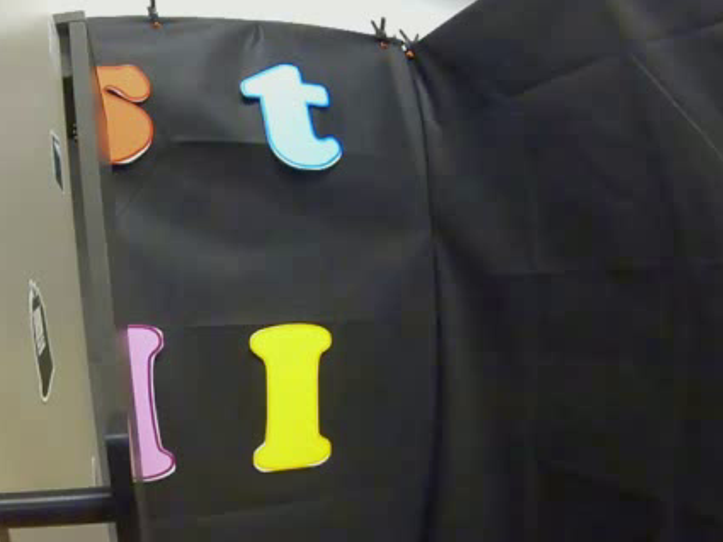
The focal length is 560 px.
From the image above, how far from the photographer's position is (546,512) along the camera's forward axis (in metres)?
1.005

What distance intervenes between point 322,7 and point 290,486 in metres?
1.311

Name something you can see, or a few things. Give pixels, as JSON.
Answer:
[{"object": "door handle", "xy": [131, 541]}]

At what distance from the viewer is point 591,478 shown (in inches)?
36.34

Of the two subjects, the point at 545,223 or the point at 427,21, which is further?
the point at 427,21

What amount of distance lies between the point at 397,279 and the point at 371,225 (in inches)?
5.64

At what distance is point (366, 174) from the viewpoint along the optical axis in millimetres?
1236

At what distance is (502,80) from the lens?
108.6cm

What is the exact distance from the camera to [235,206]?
3.580 ft

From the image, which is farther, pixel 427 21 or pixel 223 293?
pixel 427 21

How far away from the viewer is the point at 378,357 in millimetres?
1192

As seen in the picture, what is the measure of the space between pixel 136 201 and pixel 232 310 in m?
0.305

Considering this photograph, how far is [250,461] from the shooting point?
1.035 m

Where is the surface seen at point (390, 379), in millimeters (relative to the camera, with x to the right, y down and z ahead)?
(68, 263, 1199)

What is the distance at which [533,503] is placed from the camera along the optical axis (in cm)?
103.7

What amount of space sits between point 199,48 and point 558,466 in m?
1.208

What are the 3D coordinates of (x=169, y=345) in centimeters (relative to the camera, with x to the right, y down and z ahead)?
(-35.9, 15.9, 99.2)
